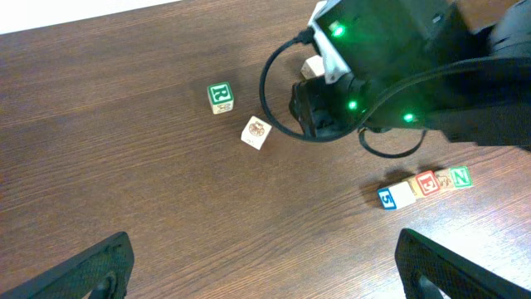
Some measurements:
Q: If the blue-topped pale cube at pixel column 397, row 196 and the green-bordered cube at pixel column 220, row 92 exchange spots in this image, where does the blue-topped pale cube at pixel column 397, row 196 sit relative to the green-bordered cube at pixel column 220, row 92, right or left?
A: Left.
Q: If you nudge a selection box from the green-bordered cube at pixel column 220, row 92 to the blue-topped pale cube at pixel column 397, row 196 on this image using arrow keys, do you press left or right?
A: Right.
